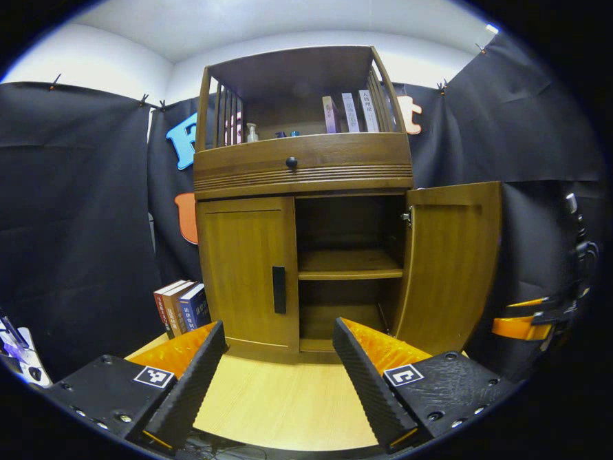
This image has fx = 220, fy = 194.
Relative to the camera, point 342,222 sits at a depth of 83.7cm.
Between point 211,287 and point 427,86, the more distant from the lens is point 427,86.
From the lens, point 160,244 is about 102.6cm away.
